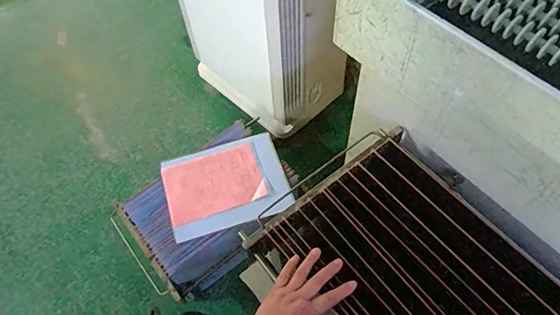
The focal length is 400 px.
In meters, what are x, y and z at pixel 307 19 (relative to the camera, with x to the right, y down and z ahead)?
(0.094, -0.468, 1.356)

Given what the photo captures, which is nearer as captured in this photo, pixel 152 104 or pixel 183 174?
pixel 183 174

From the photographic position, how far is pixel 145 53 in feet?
7.760

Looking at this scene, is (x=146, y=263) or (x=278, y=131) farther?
(x=278, y=131)

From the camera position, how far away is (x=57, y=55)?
7.941 feet

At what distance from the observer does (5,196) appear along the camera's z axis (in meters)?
1.787

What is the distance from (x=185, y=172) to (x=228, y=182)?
163 millimetres

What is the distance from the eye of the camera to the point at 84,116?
81.90 inches

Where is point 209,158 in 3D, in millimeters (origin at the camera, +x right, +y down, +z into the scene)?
(-250, 3, 1422)

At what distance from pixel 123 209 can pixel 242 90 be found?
84.0 cm

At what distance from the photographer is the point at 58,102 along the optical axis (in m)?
2.128

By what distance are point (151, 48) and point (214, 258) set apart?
156.1 centimetres

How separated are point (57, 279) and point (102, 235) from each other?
222 mm

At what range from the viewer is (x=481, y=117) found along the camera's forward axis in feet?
2.319

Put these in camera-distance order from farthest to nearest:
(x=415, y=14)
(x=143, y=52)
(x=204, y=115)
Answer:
1. (x=143, y=52)
2. (x=204, y=115)
3. (x=415, y=14)

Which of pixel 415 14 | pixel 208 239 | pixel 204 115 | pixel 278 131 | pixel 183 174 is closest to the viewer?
pixel 415 14

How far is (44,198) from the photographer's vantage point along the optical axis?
1.766 m

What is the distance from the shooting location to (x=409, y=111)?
2.845ft

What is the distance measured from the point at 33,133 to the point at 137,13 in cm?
108.1

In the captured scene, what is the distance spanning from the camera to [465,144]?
788mm

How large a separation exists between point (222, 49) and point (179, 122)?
16.67 inches

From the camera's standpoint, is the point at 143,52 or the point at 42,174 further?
the point at 143,52

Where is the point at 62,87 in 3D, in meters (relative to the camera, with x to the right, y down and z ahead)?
(-1.205, -0.391, 2.216)
